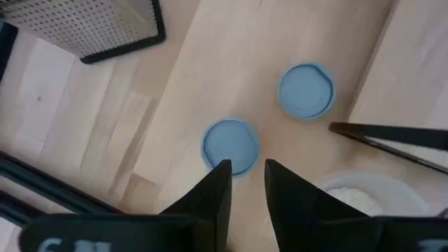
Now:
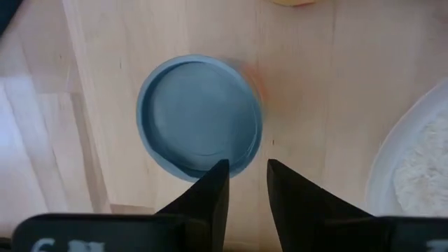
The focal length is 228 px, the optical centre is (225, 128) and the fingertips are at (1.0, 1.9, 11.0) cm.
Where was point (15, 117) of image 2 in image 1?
[105, 94]
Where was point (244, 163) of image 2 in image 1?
[244, 172]
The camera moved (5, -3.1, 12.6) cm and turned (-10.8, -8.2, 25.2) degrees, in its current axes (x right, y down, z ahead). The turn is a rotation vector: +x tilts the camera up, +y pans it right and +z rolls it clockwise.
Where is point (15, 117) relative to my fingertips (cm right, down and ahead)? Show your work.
Same point in image 1: (105, 94)
Lens distortion: small
Corrected for the turn = (105, 94) rotated by (10.8, 8.2, -25.2) degrees = (129, 100)
Disparity in x = 129 - 15 = 114 px
Pixels from centre = 129 - 225 = -96 px
Depth = (focal length * move right - pixels from centre * move ahead) / disparity = (228 * 5 - (-96) * 12.6) / 114 = (1140 - (-1209.6)) / 114 = 2349.6 / 114 = 20.6 cm
Right of the camera ~ -19.3 cm
Down from the camera ~ -1.0 cm
From the fingertips = (right, down, depth) - fingertips = (-19.3, -1.0, 20.6) - (1.0, 1.9, 11.0) = (-20.3, -2.9, 9.6) cm
Between the fingers? no
